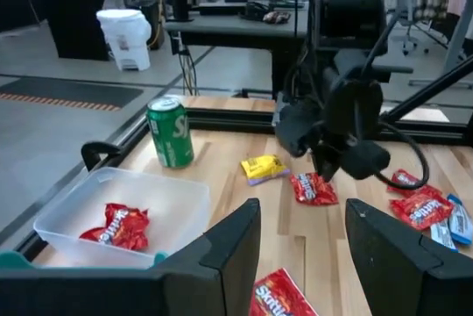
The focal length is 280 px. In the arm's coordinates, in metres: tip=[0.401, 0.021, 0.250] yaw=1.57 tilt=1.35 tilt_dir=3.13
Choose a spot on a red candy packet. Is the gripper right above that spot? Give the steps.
Red candy packet: at (278, 299)
Spot straight below the gripper: below the image
Error right in the image ≈ -0.005 m
Error up in the image ≈ 0.109 m
Image right, in the arm's axes = (cos(yaw), sin(yaw)) = (cos(1.57), sin(1.57)) = (0.001, 1.000)
Image up, in the arm's axes = (-sin(yaw), cos(yaw)) = (-1.000, 0.001)
Move = error right × image right + error up × image up = -0.005 × (0.001, 1.000) + 0.109 × (-1.000, 0.001) = (-0.109, -0.005) m
Goal = tip + move = (0.401, 0.021) + (-0.109, -0.005) = (0.292, 0.016) m
Length of the move = √((-0.109)² + (-0.005)²) = 0.109 m
Lined up (within 0.02 m)? 0.109 ≥ 0.02, so no
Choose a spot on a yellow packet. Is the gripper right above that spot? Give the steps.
Yellow packet: at (264, 166)
Spot straight below the gripper: below the image
Error right in the image ≈ -0.030 m
Error up in the image ≈ 0.350 m
Image right, in the arm's axes = (cos(yaw), sin(yaw)) = (cos(1.57), sin(1.57)) = (0.001, 1.000)
Image up, in the arm's axes = (-sin(yaw), cos(yaw)) = (-1.000, 0.001)
Move = error right × image right + error up × image up = -0.030 × (0.001, 1.000) + 0.350 × (-1.000, 0.001) = (-0.350, -0.030) m
Goal = tip + move = (0.401, 0.021) + (-0.350, -0.030) = (0.051, -0.009) m
Length of the move = √((-0.350)² + (-0.030)²) = 0.351 m
Lined up (within 0.02 m)? 0.351 ≥ 0.02, so no
